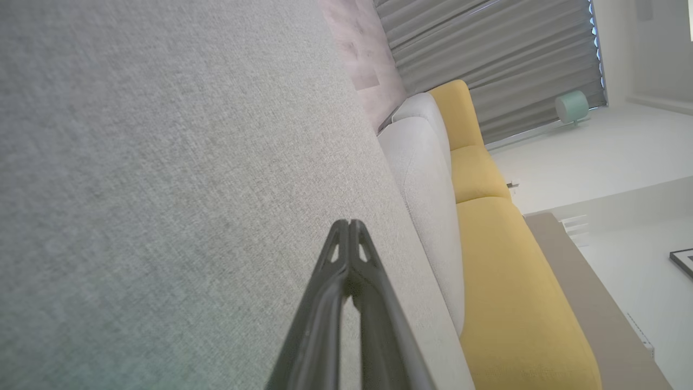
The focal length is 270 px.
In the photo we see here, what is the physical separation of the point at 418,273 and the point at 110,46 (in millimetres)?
355

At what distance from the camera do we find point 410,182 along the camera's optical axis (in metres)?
0.697

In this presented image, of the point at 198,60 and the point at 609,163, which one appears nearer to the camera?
the point at 198,60

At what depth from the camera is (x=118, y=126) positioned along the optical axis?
0.333ft

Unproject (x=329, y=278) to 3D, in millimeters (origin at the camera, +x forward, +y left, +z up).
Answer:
(75, 5, -20)

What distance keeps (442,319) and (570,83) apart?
3.775 meters

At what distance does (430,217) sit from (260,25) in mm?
606

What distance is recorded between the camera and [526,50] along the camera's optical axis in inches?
113.03

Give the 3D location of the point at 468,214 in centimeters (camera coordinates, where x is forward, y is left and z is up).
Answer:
(154.0, -70.7, -3.8)

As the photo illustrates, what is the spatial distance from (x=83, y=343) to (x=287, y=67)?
0.208 m

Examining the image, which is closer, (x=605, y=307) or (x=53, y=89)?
(x=53, y=89)

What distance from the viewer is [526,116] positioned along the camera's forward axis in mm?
3155

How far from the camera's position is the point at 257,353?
0.426 feet

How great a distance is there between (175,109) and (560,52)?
12.973 feet

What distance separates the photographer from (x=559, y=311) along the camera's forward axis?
0.821 metres

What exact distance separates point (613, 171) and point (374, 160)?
92.74 inches

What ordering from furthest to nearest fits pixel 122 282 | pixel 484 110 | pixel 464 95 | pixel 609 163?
pixel 484 110 → pixel 464 95 → pixel 609 163 → pixel 122 282

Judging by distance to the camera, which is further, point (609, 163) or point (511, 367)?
point (609, 163)

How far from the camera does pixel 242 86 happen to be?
0.531ft

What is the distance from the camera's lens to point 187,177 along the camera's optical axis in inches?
4.72

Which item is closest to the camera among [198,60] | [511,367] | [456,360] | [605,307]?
[198,60]

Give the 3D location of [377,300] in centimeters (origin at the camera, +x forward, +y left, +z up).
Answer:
(6.9, -0.8, -2.4)

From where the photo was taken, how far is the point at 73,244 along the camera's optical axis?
0.085 metres
